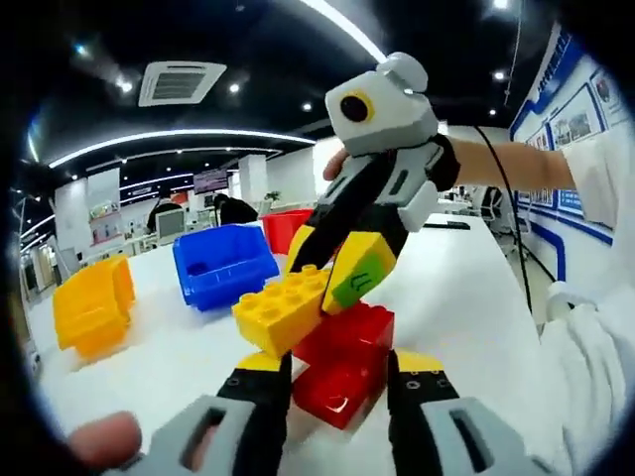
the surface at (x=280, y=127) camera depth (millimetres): 3994
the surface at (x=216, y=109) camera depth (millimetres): 2482
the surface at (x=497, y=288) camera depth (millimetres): 192
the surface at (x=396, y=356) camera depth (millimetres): 92
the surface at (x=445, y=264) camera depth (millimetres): 286
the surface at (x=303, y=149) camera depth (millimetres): 5133
